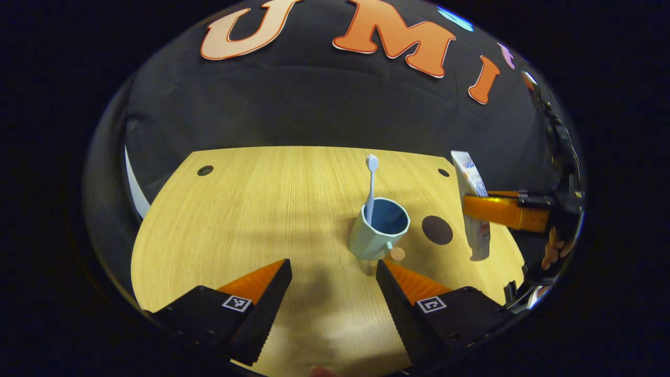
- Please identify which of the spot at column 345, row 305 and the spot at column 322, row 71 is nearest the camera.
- the spot at column 345, row 305
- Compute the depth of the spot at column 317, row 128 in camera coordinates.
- 50.4 cm
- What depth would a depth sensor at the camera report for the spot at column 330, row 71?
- 34.8 cm
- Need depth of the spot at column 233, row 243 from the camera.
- 26.4 cm
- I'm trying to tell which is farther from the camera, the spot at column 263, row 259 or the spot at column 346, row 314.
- the spot at column 263, row 259
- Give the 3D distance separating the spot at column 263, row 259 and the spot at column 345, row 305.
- 16.7 cm
